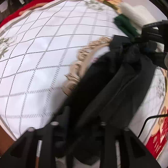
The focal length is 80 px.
Question: Order the spot at (23, 121) and the spot at (40, 50) by distance to the camera: which is closest?
Answer: The spot at (23, 121).

Question: What is the depth value of the spot at (18, 83)?
Answer: About 13.8 cm.

Question: Please tell me the depth of the spot at (34, 96) as seen from the camera.
Answer: About 14.7 cm.

Question: In this picture, how far from the camera is the white quilted bedspread at (31, 58)?
Answer: About 15.4 cm.

